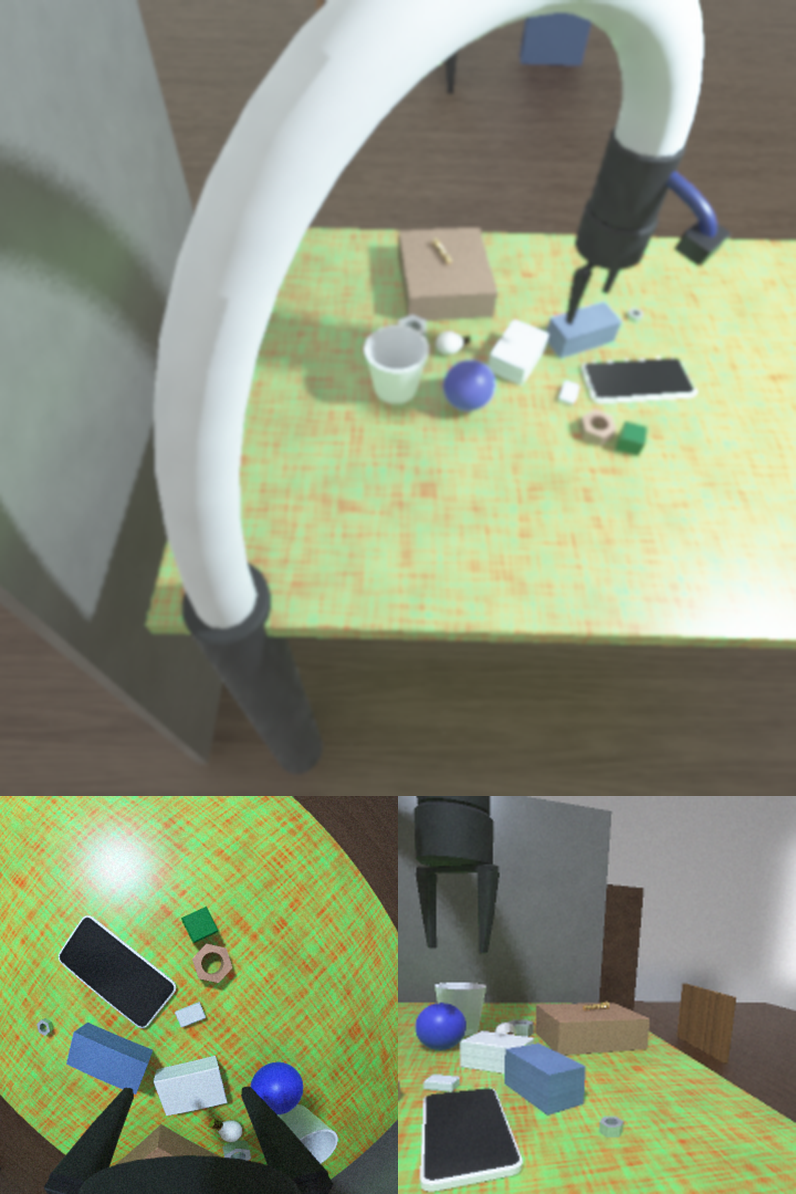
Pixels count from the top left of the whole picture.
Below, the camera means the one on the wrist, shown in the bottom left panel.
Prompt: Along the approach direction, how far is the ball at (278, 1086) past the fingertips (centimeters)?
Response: Around 9.0 centimeters

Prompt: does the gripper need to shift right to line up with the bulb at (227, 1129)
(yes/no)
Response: Yes

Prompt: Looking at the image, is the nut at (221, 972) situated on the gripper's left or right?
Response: Right

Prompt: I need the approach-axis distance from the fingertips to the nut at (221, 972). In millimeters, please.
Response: Around 128 millimeters

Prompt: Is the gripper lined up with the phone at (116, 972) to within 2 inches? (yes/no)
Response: No

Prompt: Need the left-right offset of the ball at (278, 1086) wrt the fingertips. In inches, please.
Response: Right 4.0 inches

